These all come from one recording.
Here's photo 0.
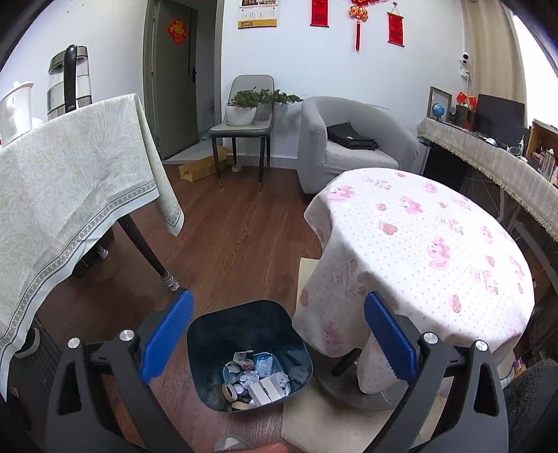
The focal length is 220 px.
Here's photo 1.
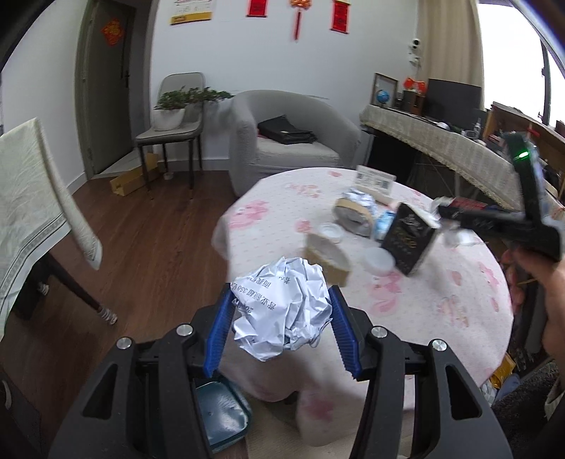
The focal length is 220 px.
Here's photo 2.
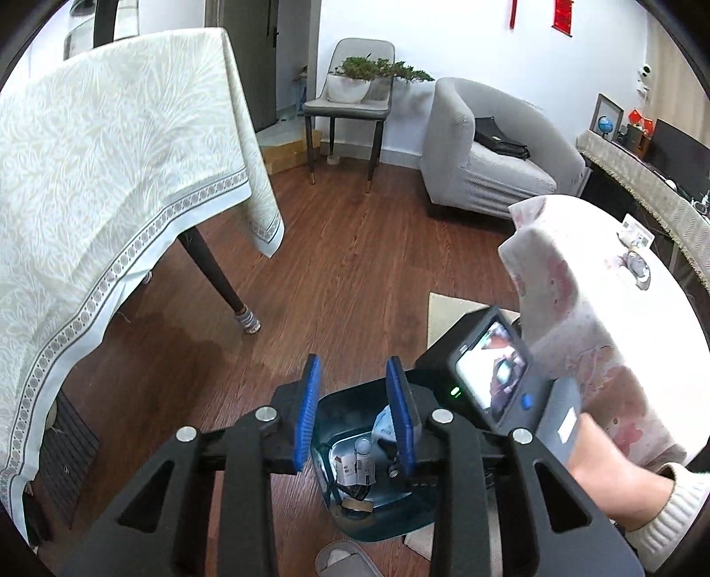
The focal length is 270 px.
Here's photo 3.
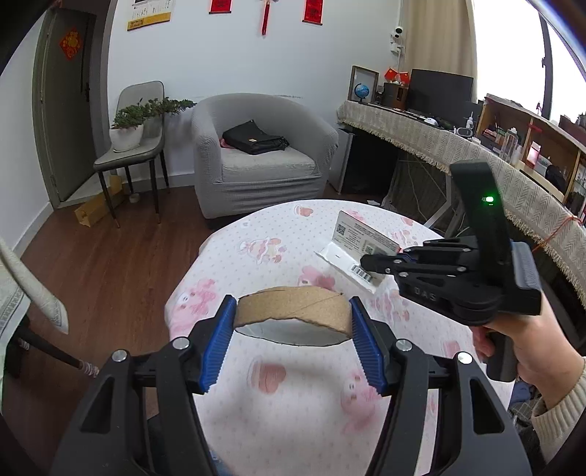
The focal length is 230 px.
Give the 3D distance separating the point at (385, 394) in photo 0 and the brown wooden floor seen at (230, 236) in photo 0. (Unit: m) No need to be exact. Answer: ~0.95 meters.
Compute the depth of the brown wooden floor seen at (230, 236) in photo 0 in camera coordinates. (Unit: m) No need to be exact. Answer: ~1.08 meters.
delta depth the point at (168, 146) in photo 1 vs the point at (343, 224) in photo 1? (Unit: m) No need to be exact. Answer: ~1.22 meters.
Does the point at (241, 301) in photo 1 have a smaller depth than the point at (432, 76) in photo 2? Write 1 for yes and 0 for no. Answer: 1
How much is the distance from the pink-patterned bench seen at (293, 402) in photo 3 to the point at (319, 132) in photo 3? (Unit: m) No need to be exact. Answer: ~1.14 meters.
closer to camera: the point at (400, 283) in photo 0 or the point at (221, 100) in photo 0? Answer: The point at (400, 283) in photo 0.
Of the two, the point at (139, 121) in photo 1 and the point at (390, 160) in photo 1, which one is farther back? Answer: The point at (139, 121) in photo 1.
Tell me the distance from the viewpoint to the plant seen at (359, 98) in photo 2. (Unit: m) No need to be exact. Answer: ~1.11 meters.
